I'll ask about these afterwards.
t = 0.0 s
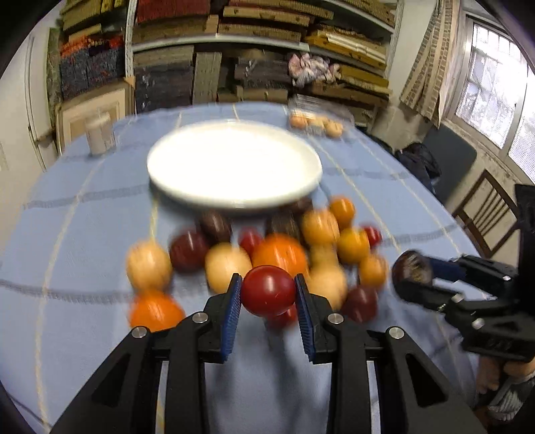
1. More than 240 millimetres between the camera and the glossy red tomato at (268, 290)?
no
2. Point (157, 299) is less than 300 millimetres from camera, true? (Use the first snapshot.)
yes
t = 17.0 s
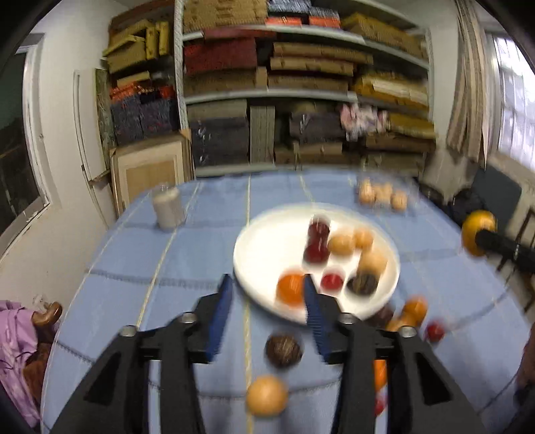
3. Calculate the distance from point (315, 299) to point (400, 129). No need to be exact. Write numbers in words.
one thousand five hundred thirty-seven millimetres
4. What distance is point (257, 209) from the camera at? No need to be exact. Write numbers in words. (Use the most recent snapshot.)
four hundred seventy-two millimetres
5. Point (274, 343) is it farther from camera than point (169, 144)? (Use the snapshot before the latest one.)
no
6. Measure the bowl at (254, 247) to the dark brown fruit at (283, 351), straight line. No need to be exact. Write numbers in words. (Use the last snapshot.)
one hundred eighty-one millimetres
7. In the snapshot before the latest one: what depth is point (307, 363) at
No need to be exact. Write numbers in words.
one hundred forty-one millimetres
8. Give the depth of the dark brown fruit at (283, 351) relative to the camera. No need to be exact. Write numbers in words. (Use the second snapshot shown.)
one hundred eighty-eight millimetres
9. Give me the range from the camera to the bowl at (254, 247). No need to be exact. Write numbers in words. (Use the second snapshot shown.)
three hundred thirty-six millimetres
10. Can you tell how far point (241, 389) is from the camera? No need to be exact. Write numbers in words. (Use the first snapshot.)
one hundred twenty millimetres
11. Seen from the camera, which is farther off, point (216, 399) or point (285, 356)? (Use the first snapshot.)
point (285, 356)
